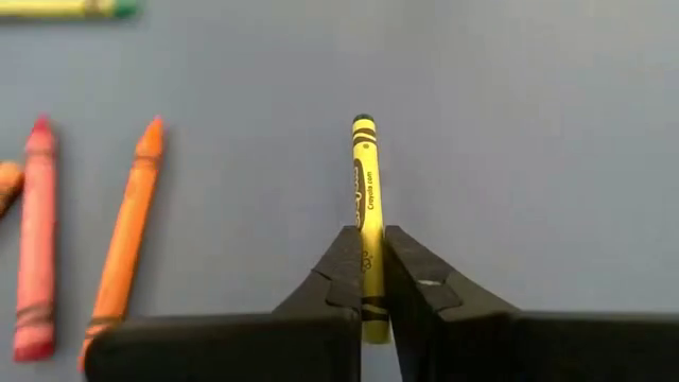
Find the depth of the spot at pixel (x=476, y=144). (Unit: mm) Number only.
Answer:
162
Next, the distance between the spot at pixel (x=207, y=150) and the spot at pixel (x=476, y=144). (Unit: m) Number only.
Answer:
0.121
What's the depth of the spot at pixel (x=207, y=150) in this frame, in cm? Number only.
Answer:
14.6
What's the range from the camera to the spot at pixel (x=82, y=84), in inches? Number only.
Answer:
6.1
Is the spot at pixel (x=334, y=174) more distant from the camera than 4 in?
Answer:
yes
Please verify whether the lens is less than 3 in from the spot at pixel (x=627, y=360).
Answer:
yes
